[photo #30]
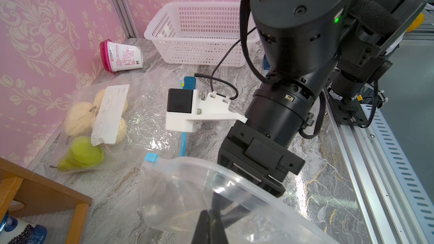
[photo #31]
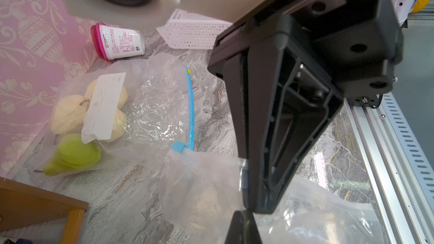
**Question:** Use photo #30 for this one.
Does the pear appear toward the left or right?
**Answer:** Left

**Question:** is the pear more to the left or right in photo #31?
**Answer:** Left

